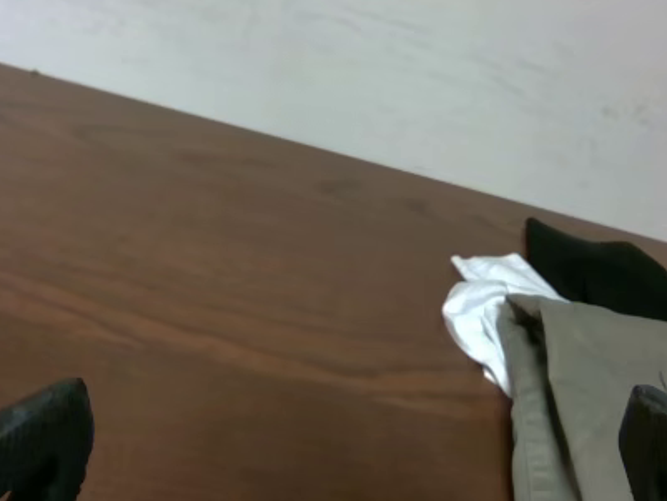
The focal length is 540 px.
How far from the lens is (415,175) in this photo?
620 millimetres

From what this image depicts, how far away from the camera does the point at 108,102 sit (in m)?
0.576

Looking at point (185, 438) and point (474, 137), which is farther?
point (474, 137)

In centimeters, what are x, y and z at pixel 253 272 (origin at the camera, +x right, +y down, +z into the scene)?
(-5.8, 1.5, 40.2)

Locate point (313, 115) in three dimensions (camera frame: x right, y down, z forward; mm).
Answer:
(-21, -150, 596)

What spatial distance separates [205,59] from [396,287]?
13.05 inches

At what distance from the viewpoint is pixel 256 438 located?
11.35 inches

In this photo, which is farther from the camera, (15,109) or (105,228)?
(15,109)

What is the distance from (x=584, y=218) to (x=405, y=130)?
0.808 ft

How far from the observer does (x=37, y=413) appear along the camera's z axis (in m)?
0.081

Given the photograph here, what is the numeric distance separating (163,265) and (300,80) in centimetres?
28.6

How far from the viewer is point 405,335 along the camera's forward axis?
38.4 cm

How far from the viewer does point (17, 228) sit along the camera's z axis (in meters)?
0.376

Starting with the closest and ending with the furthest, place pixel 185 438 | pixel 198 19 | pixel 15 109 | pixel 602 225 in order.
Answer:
pixel 185 438 → pixel 15 109 → pixel 198 19 → pixel 602 225

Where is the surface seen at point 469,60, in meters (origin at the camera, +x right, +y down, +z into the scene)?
(0.143, -0.199, 0.551)

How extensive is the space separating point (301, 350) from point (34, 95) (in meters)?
0.409

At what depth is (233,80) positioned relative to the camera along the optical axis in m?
0.583

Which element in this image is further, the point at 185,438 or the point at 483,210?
the point at 483,210

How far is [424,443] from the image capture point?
311 mm

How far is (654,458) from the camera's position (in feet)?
0.273

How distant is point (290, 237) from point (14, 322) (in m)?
0.208

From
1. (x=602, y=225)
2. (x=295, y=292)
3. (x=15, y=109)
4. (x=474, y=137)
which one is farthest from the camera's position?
(x=602, y=225)

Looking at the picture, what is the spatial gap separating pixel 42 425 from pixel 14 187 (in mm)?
394
